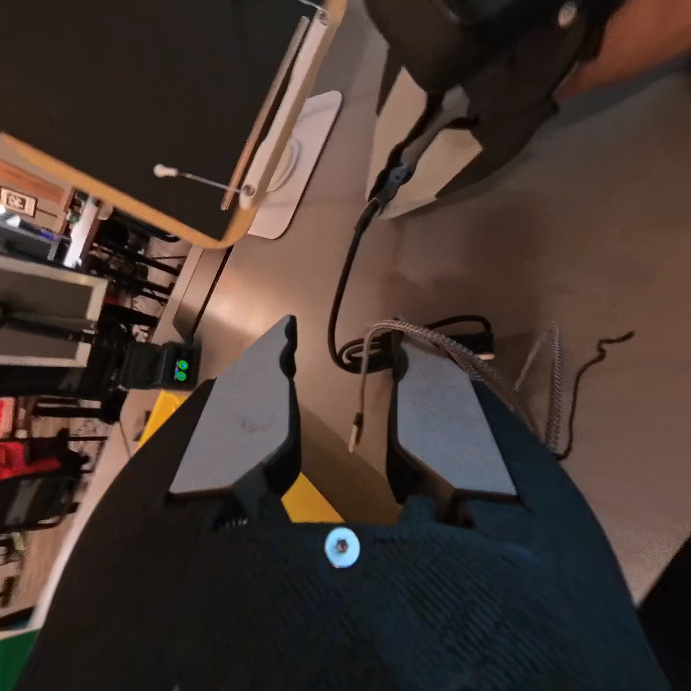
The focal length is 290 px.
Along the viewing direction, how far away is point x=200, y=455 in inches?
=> 2.7 inches.
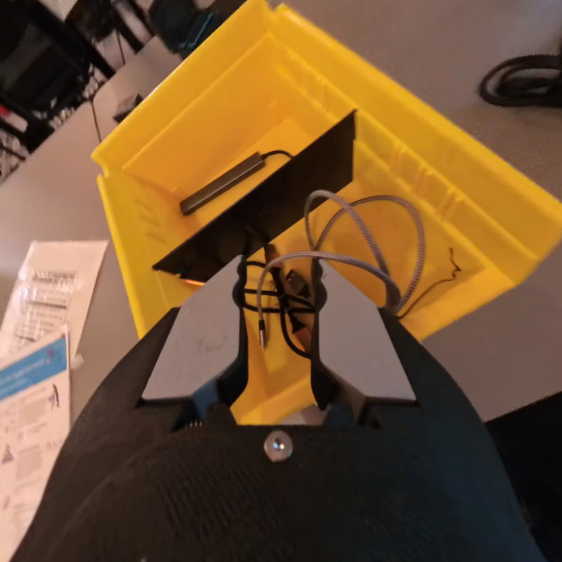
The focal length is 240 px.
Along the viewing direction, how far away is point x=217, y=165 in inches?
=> 11.6 inches.
